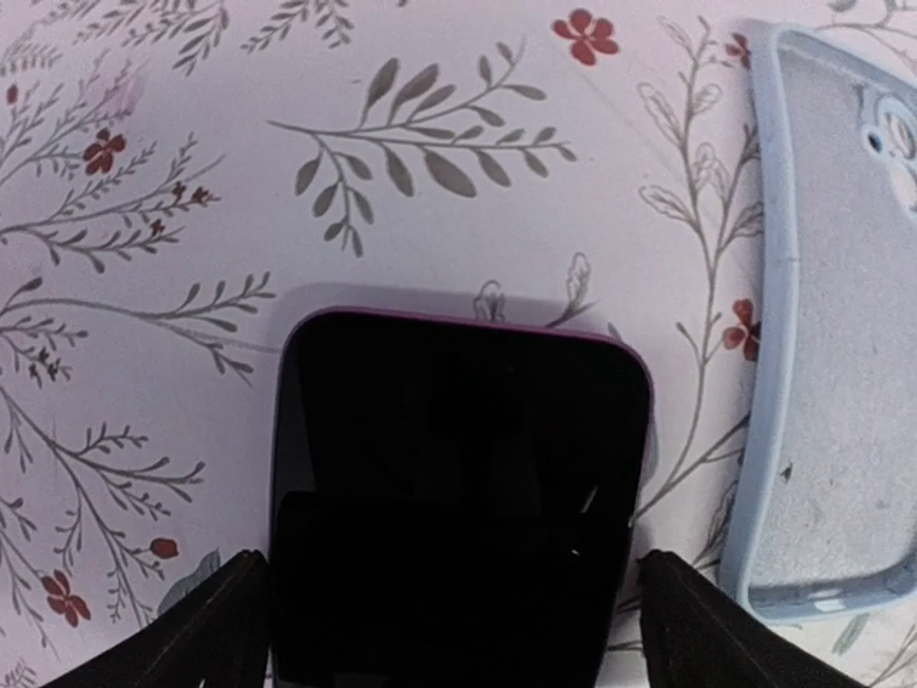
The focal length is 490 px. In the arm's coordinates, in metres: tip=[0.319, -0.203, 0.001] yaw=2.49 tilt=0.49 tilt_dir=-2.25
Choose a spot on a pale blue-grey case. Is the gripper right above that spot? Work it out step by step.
Pale blue-grey case: pixel (820, 541)
Going straight down, the gripper lands at: (456, 584)
Gap right in the picture ≈ 0.091 m
Gap up in the picture ≈ 0.001 m
Picture right, in the arm's axes = (cos(yaw), sin(yaw)) = (cos(2.49), sin(2.49)) = (-0.795, 0.606)
Picture up, in the arm's axes = (-sin(yaw), cos(yaw)) = (-0.606, -0.795)
Move = gap right * picture right + gap up * picture up = 0.091 * (-0.795, 0.606) + 0.001 * (-0.606, -0.795) = (-0.073, 0.054) m
Goal = tip + move = (0.319, -0.203) + (-0.073, 0.054) = (0.246, -0.149) m
Distance to move = sqrt((-0.073)^2 + 0.054^2) = 0.091 m
Lined up (within 0.02 m)? 0.091 >= 0.02, so no
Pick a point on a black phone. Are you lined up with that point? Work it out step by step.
Black phone: pixel (456, 459)
Going straight down, the gripper lands at: (456, 584)
Gap right in the picture ≈ 0.000 m
Gap up in the picture ≈ 0.029 m
Picture right, in the arm's axes = (cos(yaw), sin(yaw)) = (cos(2.49), sin(2.49)) = (-0.795, 0.606)
Picture up, in the arm's axes = (-sin(yaw), cos(yaw)) = (-0.606, -0.795)
Move = gap right * picture right + gap up * picture up = 0.000 * (-0.795, 0.606) + 0.029 * (-0.606, -0.795) = (-0.018, -0.023) m
Goal = tip + move = (0.319, -0.203) + (-0.018, -0.023) = (0.301, -0.226) m
Distance to move = sqrt((-0.018)^2 + (-0.023)^2) = 0.029 m
Lined up (within 0.02 m)? 0.029 >= 0.02, so no
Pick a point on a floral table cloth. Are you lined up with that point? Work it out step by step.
Floral table cloth: pixel (218, 164)
Going straight down, the gripper lands at: (456, 584)
Gap right in the picture ≈ -0.055 m
Gap up in the picture ≈ 0.092 m
Picture right, in the arm's axes = (cos(yaw), sin(yaw)) = (cos(2.49), sin(2.49)) = (-0.795, 0.606)
Picture up, in the arm's axes = (-sin(yaw), cos(yaw)) = (-0.606, -0.795)
Move = gap right * picture right + gap up * picture up = -0.055 * (-0.795, 0.606) + 0.092 * (-0.606, -0.795) = (-0.012, -0.106) m
Goal = tip + move = (0.319, -0.203) + (-0.012, -0.106) = (0.307, -0.309) m
Distance to move = sqrt((-0.012)^2 + (-0.106)^2) = 0.107 m
Lined up (within 0.02 m)? 0.107 >= 0.02, so no
